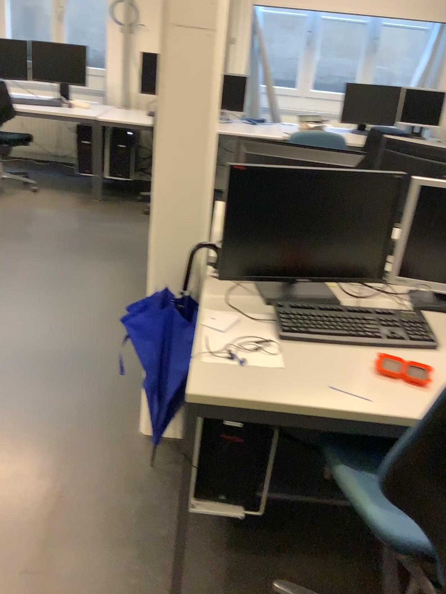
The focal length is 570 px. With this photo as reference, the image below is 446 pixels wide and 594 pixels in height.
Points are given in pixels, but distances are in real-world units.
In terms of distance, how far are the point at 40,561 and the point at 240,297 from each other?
38.8 inches

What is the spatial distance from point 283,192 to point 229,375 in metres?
0.62

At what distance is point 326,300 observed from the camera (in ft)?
5.86

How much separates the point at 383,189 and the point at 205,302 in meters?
0.66

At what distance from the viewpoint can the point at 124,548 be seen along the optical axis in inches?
70.1

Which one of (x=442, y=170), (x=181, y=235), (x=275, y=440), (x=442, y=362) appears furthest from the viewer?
(x=442, y=170)

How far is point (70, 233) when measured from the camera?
4.33 metres

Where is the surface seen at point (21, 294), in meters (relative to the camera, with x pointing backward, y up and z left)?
(-3.30, 0.01, 1.16)

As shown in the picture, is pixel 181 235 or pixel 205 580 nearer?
pixel 205 580

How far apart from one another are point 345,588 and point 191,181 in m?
1.33

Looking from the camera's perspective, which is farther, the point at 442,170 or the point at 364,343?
the point at 442,170

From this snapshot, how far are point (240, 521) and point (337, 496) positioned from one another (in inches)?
13.6

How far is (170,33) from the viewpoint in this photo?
1707 mm

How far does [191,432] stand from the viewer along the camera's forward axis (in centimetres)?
140

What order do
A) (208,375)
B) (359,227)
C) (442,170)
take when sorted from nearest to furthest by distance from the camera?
(208,375), (359,227), (442,170)

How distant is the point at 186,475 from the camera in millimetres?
1612

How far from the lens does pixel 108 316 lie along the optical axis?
3179 millimetres

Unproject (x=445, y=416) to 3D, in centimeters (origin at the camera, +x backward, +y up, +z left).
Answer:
(-97, -20, -37)

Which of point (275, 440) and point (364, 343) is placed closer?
point (364, 343)

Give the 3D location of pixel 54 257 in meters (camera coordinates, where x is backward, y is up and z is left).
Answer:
(-3.87, 0.27, 1.14)

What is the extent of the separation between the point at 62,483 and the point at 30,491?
0.36 ft

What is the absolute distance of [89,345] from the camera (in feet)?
9.40

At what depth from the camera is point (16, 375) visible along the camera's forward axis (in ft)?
8.41
